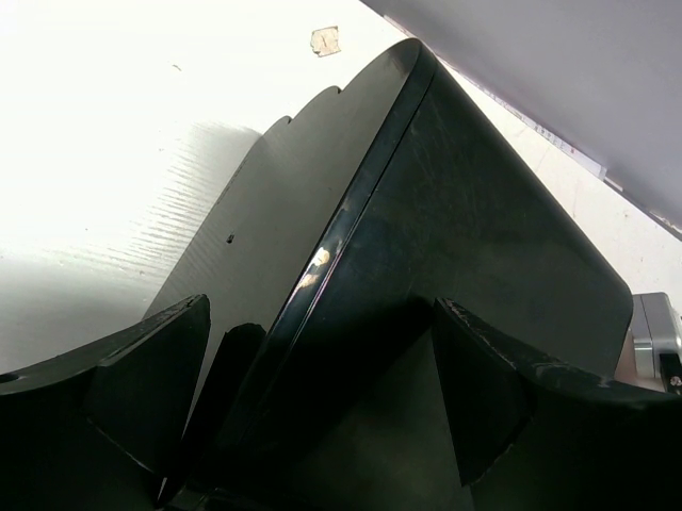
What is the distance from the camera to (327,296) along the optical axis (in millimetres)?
123

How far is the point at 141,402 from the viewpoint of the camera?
99 mm

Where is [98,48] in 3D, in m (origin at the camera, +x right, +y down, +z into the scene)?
(-0.144, -0.130, 0.255)

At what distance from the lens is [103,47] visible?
0.257 meters

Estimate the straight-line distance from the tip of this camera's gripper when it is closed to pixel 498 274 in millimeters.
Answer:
73

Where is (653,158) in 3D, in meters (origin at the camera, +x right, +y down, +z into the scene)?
(0.400, -0.127, 0.516)

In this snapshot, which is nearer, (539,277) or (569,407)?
(569,407)

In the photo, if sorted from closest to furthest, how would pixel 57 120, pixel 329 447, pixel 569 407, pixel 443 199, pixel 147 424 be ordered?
pixel 569 407
pixel 147 424
pixel 329 447
pixel 443 199
pixel 57 120

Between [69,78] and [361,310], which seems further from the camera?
[69,78]

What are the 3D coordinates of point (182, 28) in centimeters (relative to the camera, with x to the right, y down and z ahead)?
(-10.1, -15.6, 28.0)

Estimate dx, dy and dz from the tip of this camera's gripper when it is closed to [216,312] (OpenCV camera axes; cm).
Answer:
(-3.9, 0.3, 1.0)

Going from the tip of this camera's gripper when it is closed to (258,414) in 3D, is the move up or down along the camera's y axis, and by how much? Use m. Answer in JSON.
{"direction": "down", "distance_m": 0.025}

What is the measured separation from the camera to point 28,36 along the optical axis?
23.7cm

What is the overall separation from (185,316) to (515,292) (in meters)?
0.127

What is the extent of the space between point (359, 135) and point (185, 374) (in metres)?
0.096

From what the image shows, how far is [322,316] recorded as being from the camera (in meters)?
0.122

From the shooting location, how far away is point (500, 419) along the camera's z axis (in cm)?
8.7

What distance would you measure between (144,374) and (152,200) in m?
0.199

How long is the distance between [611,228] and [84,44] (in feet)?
2.048

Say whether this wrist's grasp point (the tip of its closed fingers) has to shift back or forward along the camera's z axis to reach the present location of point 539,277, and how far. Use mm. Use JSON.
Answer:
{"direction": "forward", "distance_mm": 30}

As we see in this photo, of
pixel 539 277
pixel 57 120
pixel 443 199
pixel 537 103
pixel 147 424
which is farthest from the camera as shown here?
pixel 537 103

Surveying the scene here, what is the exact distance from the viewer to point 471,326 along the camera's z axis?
0.111 m

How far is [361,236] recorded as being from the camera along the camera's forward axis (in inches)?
5.08

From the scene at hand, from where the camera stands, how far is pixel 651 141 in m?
0.480

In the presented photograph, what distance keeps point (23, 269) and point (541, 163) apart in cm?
50.0

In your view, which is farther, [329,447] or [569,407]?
[329,447]

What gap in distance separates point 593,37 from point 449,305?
1.158 feet
